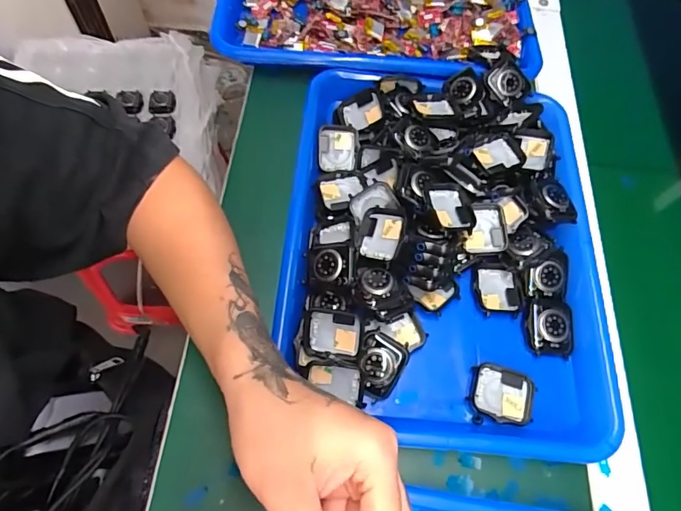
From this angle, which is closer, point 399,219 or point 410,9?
point 399,219

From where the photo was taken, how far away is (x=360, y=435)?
0.727ft

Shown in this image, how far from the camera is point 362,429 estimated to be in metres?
0.225

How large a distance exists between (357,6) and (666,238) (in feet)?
2.268

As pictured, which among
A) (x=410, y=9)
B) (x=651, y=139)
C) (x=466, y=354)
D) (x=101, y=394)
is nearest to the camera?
(x=466, y=354)

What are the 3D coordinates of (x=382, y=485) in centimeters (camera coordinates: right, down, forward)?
(2.0, 10.7, 21.4)

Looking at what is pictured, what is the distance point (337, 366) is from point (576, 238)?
223 mm

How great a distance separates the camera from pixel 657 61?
2.210ft

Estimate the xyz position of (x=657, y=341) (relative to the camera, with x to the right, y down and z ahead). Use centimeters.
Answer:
(58.8, 15.9, 84.9)

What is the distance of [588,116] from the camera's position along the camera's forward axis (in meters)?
0.779

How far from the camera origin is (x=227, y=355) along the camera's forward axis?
0.257 meters

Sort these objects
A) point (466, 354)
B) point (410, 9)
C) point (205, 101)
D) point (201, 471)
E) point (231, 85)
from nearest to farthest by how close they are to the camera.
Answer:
point (201, 471), point (466, 354), point (410, 9), point (205, 101), point (231, 85)

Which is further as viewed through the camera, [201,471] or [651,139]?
[651,139]

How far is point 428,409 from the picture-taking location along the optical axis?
1.098 ft

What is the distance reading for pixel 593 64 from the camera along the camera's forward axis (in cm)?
70.0

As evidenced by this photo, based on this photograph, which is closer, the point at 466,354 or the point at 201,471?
the point at 201,471

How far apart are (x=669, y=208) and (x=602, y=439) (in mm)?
668

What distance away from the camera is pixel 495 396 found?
1.110ft

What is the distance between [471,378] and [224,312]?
0.190 meters

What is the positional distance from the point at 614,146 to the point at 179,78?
0.737m

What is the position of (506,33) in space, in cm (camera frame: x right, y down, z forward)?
(17.3, -23.1, 47.7)

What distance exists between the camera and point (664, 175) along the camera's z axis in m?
0.801

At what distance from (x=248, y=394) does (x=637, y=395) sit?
3.030 ft
